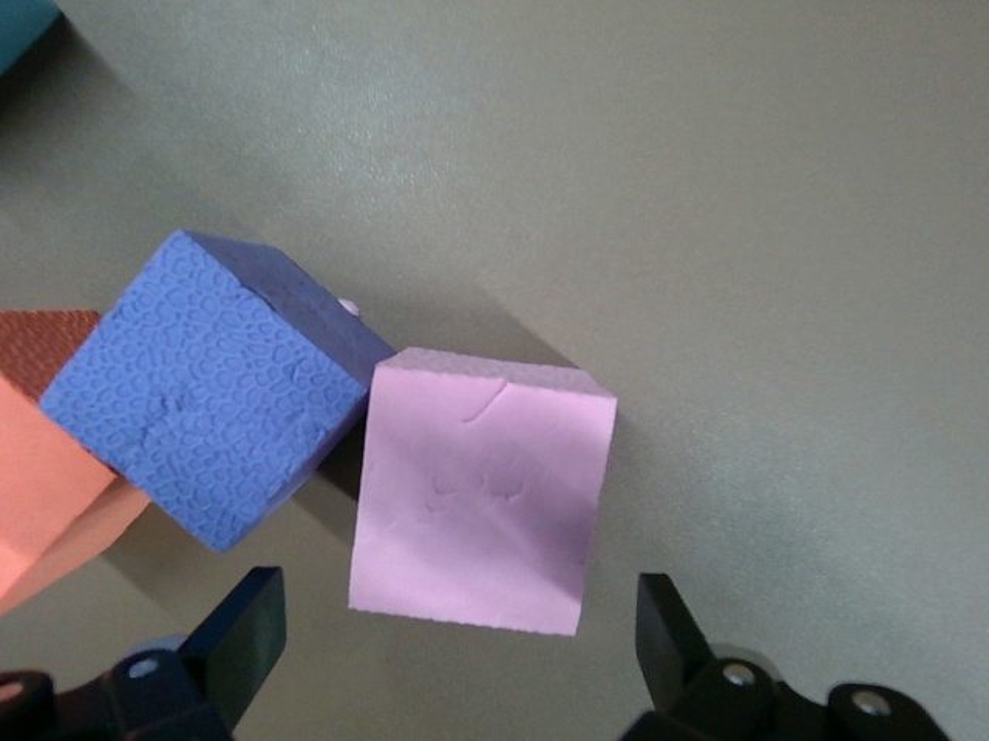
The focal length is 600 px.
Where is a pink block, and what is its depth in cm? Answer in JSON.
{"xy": [486, 451], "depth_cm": 14.7}
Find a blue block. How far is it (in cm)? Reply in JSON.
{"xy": [221, 378], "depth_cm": 14.4}
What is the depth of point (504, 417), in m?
0.147
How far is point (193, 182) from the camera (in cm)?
19.6
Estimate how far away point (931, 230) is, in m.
0.198
